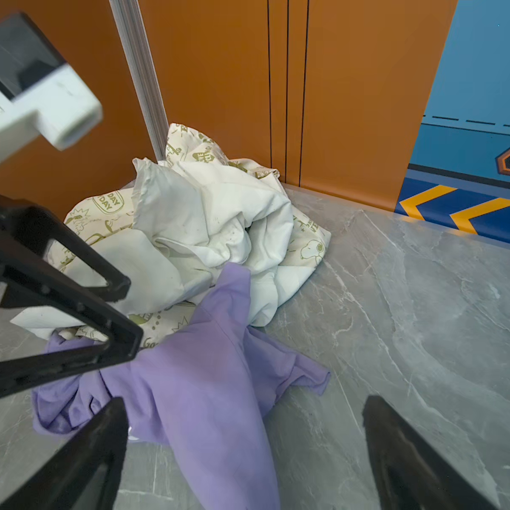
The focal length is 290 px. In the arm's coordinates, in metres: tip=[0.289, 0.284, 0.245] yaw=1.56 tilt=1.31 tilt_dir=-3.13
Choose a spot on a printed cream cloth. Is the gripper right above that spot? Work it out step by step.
Printed cream cloth: at (205, 211)
Where the gripper would land: (265, 503)
Gap right in the picture ≈ -0.055 m
Gap up in the picture ≈ 0.251 m
Picture right, in the arm's axes = (cos(yaw), sin(yaw)) = (cos(1.56), sin(1.56)) = (0.011, 1.000)
Picture up, in the arm's axes = (-sin(yaw), cos(yaw)) = (-1.000, 0.011)
Move = gap right · picture right + gap up · picture up = -0.055 · (0.011, 1.000) + 0.251 · (-1.000, 0.011) = (-0.252, -0.052) m
Target = tip + move = (0.289, 0.284) + (-0.252, -0.052) = (0.037, 0.232) m
Distance to move = √((-0.252)² + (-0.052)²) = 0.257 m
Lined up (within 0.02 m)? 0.257 ≥ 0.02, so no
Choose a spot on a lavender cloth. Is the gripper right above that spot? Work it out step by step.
Lavender cloth: at (199, 388)
Where the gripper would land: (265, 503)
Gap right in the picture ≈ -0.048 m
Gap up in the picture ≈ 0.065 m
Picture right, in the arm's axes = (cos(yaw), sin(yaw)) = (cos(1.56), sin(1.56)) = (0.011, 1.000)
Picture up, in the arm's axes = (-sin(yaw), cos(yaw)) = (-1.000, 0.011)
Move = gap right · picture right + gap up · picture up = -0.048 · (0.011, 1.000) + 0.065 · (-1.000, 0.011) = (-0.066, -0.047) m
Target = tip + move = (0.289, 0.284) + (-0.066, -0.047) = (0.223, 0.237) m
Distance to move = √((-0.066)² + (-0.047)²) = 0.081 m
Lined up (within 0.02 m)? 0.081 ≥ 0.02, so no
